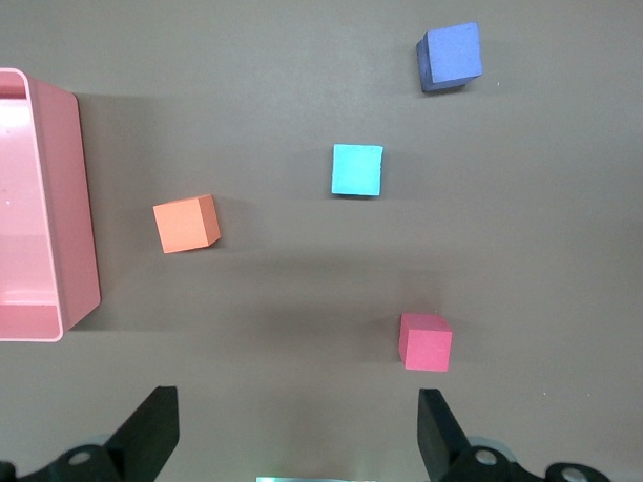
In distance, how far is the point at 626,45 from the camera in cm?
51.3

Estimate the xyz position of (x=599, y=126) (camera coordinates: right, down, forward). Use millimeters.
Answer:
(369, -152, 533)

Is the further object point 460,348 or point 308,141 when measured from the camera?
point 460,348

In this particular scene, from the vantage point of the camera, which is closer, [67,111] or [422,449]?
[422,449]

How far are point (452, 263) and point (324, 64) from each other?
32.1cm

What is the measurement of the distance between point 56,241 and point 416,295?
473 millimetres

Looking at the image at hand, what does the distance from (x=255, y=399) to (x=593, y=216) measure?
1.827 ft

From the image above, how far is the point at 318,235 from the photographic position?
57.2 centimetres

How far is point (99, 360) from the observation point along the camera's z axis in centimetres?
61.9

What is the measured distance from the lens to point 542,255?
1.865 feet

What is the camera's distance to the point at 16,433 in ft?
2.125

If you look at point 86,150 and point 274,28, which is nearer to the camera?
point 274,28

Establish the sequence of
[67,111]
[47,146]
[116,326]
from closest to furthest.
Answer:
[47,146], [67,111], [116,326]

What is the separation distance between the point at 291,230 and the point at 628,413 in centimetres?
58.5

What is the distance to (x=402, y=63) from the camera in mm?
524

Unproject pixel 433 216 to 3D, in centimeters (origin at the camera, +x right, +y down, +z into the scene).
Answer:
(15.5, -3.3, 56.2)

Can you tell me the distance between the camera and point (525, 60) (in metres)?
0.519

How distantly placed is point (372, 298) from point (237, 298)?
0.195 m

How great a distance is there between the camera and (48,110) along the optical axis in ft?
1.569

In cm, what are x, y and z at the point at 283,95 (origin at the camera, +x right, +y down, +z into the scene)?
(-5.0, -19.2, 53.6)

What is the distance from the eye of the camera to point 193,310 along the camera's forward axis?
1.963 ft

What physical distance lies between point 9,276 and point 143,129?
0.298 metres

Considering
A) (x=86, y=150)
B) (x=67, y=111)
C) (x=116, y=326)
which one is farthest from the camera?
(x=116, y=326)
